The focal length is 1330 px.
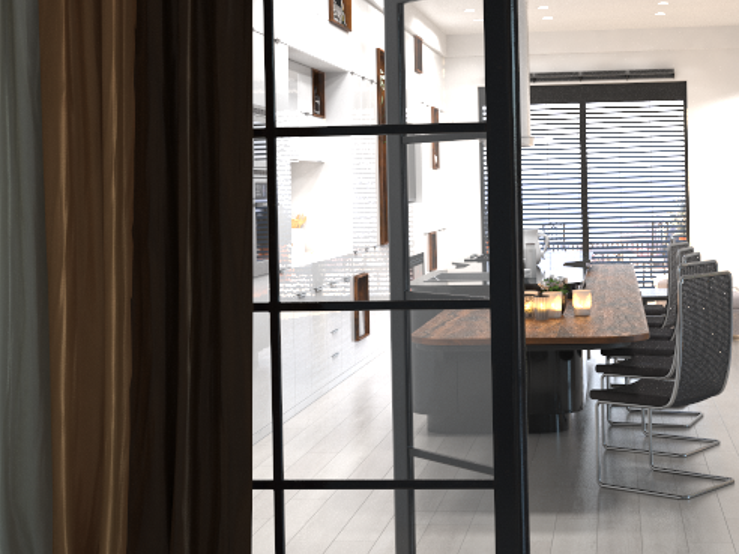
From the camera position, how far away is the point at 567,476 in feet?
21.7

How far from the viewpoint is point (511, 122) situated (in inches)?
149

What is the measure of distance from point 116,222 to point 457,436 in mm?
1142

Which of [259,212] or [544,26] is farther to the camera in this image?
[544,26]

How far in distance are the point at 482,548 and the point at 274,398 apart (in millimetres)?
750

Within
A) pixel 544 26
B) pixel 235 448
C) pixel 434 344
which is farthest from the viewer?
pixel 544 26

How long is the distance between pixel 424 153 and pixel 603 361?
7276mm

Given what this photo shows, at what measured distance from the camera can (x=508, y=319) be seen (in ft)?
12.6

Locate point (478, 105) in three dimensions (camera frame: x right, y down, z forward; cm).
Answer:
(32, -50, 383)

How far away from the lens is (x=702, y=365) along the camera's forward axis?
6.13m

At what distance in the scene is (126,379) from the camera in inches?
148

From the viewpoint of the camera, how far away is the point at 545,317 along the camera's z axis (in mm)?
6402

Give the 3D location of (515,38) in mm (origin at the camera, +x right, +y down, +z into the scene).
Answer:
(421, -687, 3782)

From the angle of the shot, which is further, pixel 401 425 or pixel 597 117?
pixel 597 117

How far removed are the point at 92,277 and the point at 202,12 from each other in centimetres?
79

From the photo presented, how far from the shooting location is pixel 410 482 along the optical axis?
3933 millimetres

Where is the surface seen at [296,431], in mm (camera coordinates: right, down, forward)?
(-210, 452, 3992)

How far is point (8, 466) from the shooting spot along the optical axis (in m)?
3.83

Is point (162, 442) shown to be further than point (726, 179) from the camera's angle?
No

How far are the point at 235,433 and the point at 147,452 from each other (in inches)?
11.7

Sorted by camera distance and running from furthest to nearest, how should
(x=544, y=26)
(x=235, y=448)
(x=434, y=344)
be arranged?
(x=544, y=26) > (x=434, y=344) > (x=235, y=448)

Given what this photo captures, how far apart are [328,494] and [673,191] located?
1285 centimetres

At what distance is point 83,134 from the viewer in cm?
375
